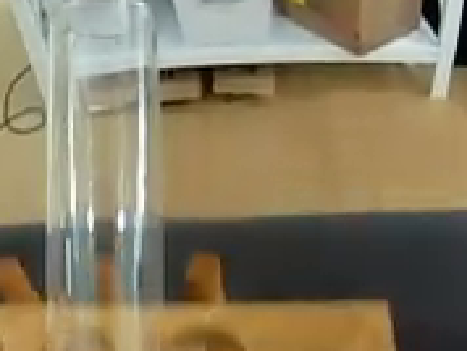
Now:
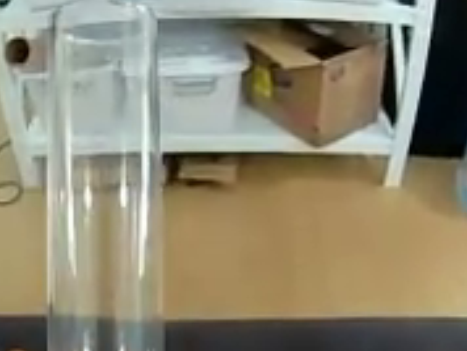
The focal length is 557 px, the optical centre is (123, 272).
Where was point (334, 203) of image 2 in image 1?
[379, 115]
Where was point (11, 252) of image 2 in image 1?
[37, 181]
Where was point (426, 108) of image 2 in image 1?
out of view
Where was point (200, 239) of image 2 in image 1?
[238, 161]
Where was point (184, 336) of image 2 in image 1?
[256, 238]
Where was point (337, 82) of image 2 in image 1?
out of view
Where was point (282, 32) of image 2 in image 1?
out of view
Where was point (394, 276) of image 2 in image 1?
[448, 191]
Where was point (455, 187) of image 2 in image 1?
out of view
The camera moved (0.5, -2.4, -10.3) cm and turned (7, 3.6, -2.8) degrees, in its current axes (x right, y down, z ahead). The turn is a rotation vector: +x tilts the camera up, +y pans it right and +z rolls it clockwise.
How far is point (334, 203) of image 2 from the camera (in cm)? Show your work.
Same point in image 1: (379, 115)
Lens distortion: too large to triangulate
Depth ≈ 152.7 cm
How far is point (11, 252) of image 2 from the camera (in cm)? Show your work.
Same point in image 1: (37, 181)
Lens distortion: small
Corrected for the turn = (37, 181) rotated by (-7, -3.6, 2.8) degrees = (5, 244)
Shift in y = 244 - 252 = -8 px, too small to triangulate
Depth ≈ 158.2 cm
